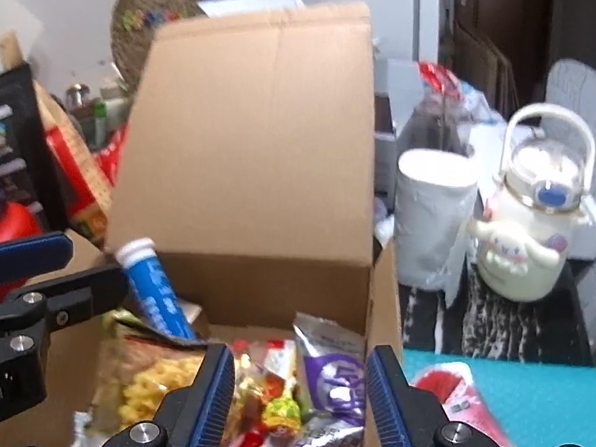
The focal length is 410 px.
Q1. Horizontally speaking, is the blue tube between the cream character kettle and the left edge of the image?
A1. yes

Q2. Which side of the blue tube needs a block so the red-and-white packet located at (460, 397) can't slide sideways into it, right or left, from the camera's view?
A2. right

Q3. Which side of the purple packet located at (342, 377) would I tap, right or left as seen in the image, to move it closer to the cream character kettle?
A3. left

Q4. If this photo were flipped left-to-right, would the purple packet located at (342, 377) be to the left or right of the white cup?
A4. right

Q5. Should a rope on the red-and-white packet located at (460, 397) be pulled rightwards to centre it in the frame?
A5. no

